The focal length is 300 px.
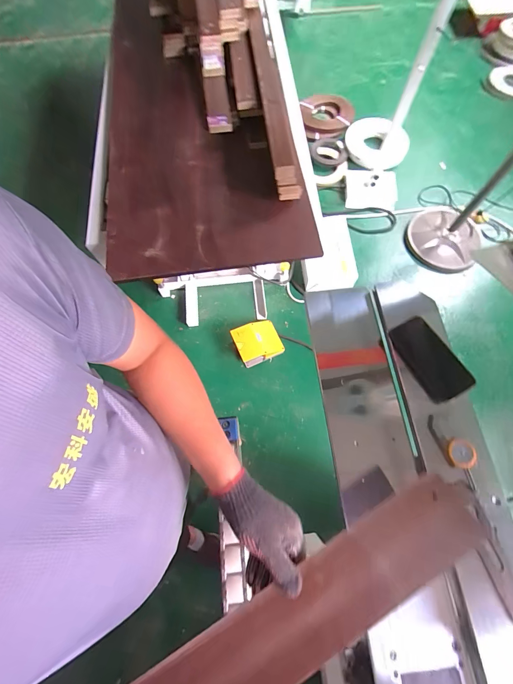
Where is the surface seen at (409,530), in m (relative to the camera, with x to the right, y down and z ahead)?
(0.186, 0.229, 0.368)

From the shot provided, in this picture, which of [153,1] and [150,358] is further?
[153,1]

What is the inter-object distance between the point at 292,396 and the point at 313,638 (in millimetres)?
1121

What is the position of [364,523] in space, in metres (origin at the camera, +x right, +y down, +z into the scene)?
(0.141, 0.236, 0.397)

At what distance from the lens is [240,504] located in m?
0.38

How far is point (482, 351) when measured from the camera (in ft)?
5.16

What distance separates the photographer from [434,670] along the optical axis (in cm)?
42.5

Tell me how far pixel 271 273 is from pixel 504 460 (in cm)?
142.0

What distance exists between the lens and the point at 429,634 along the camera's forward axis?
464 millimetres

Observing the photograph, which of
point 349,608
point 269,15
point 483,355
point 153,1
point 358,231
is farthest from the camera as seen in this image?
point 358,231

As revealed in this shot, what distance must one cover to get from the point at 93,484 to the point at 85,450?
44mm

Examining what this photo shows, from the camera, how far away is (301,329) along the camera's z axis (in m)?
1.58

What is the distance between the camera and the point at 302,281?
167.5 cm

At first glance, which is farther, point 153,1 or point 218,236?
point 153,1

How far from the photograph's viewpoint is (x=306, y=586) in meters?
0.37

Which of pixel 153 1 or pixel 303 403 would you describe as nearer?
pixel 153 1

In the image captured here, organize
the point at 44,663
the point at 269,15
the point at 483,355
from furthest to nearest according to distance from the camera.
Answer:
1. the point at 483,355
2. the point at 269,15
3. the point at 44,663

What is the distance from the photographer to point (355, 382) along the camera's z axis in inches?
96.36

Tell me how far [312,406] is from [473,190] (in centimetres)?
173.0

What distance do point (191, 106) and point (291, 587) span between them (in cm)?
128.6

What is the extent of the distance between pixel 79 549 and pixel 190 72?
1338 mm

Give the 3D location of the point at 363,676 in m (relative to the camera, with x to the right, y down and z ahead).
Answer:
(0.182, 0.570, 0.518)

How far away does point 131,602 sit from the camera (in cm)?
35.0
